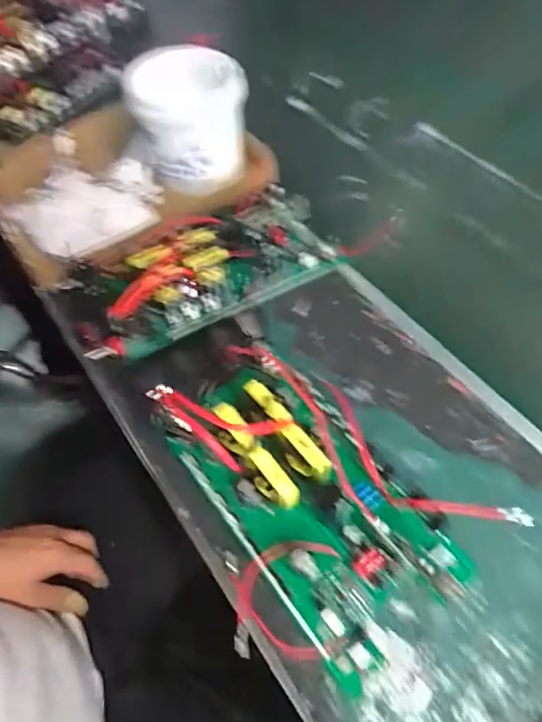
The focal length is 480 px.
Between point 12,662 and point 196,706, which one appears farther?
point 196,706

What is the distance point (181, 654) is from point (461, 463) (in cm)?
36.7

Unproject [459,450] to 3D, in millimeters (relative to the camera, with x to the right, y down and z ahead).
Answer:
(161, 76, 414)

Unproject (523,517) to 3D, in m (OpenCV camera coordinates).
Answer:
(0.188, 0.117, 0.361)

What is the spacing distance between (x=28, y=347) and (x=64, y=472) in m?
0.338

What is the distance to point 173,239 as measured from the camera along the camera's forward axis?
51.9 centimetres

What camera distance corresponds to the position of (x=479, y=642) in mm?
335

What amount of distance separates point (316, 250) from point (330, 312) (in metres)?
0.086

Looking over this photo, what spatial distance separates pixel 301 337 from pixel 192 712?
15.45 inches

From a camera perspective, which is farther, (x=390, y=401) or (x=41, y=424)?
(x=41, y=424)

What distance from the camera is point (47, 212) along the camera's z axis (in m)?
0.587

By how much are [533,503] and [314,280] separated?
0.293 meters

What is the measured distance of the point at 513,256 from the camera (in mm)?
570

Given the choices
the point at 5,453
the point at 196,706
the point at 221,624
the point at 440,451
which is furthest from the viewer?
the point at 5,453

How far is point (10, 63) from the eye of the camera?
566mm

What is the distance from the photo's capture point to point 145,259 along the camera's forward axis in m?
0.490

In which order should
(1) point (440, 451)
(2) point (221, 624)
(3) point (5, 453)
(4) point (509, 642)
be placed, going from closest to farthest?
(4) point (509, 642)
(1) point (440, 451)
(2) point (221, 624)
(3) point (5, 453)

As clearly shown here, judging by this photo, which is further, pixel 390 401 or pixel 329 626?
pixel 390 401

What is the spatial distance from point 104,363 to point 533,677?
0.427m

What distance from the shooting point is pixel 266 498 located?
384mm

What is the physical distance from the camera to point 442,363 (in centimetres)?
46.5

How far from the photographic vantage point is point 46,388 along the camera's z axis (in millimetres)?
1305

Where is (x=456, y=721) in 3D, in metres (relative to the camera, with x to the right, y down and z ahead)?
(0.120, 0.234, 0.314)
